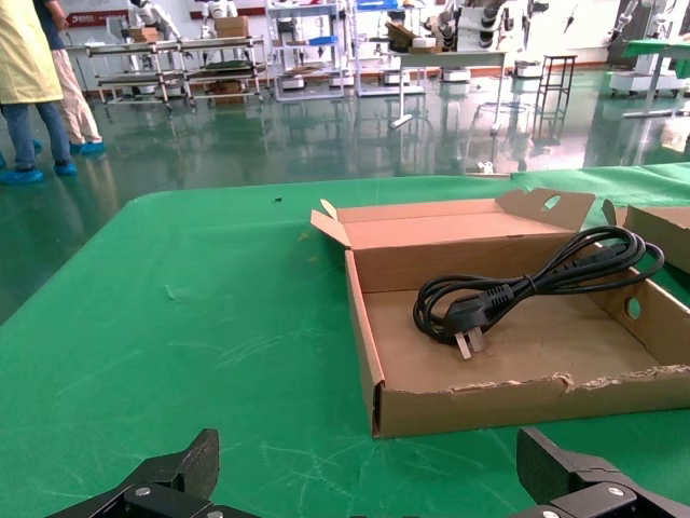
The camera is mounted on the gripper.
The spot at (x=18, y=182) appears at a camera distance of 110.2 inches.
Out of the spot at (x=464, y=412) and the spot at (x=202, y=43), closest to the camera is the spot at (x=464, y=412).
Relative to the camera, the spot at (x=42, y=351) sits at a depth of 15.0 inches.
